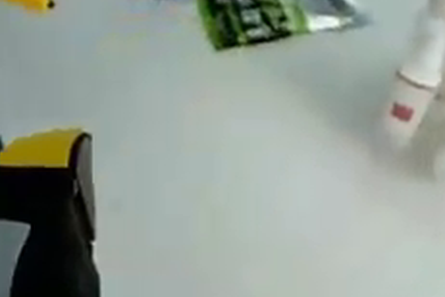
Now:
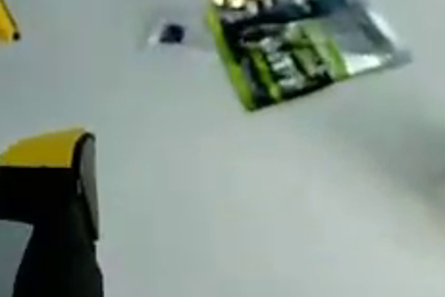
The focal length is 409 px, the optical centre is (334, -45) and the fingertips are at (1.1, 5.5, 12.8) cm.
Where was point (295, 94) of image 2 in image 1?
[260, 41]
